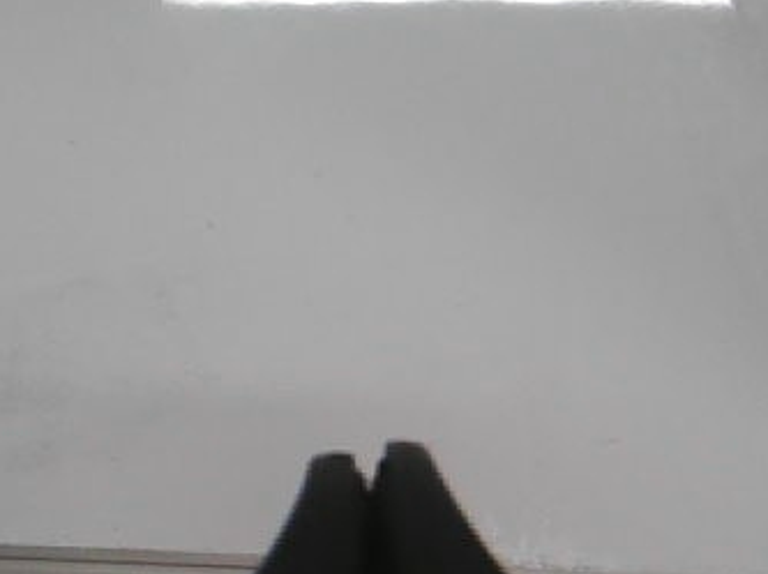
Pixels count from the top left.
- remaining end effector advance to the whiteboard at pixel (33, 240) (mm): 142
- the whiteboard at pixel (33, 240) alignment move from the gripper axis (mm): left: 77, down: 22
